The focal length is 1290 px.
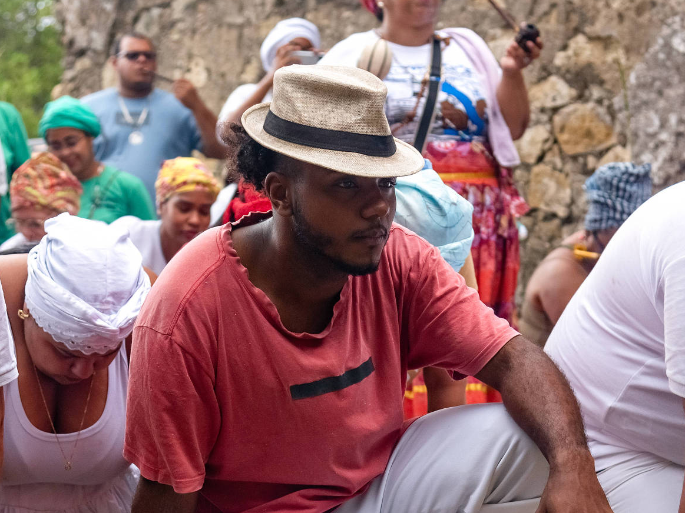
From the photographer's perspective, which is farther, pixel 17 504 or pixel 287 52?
pixel 287 52

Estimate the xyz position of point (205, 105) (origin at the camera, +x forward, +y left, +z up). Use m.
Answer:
(7.06, 0.75, 0.83)

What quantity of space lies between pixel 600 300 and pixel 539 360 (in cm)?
62

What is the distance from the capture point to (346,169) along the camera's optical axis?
2.55 metres

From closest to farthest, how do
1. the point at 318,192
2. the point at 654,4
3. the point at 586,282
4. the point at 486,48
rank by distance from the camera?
the point at 318,192 → the point at 586,282 → the point at 486,48 → the point at 654,4

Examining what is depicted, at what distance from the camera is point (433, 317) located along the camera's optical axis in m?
2.88

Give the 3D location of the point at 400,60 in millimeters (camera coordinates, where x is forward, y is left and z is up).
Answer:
(4805, -211, 722)

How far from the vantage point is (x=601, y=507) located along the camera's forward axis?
2.62 m

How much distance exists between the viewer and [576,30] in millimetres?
6442

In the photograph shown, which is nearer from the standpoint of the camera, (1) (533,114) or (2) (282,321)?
(2) (282,321)

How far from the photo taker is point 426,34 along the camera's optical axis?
491 centimetres

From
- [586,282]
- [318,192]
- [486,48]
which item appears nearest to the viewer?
[318,192]

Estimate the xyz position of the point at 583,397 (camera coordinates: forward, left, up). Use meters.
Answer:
(3.39, -0.63, -0.37)

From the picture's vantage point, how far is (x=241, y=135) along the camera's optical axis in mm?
2866

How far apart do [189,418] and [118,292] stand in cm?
72

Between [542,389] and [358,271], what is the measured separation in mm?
481

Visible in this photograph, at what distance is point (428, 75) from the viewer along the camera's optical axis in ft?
15.7

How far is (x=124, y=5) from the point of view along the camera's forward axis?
8.56m

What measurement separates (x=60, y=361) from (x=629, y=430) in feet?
4.84

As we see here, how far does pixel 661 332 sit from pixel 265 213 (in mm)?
1023

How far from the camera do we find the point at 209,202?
16.0 ft

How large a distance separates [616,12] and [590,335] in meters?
3.30

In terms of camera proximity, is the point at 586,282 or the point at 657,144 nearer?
the point at 586,282
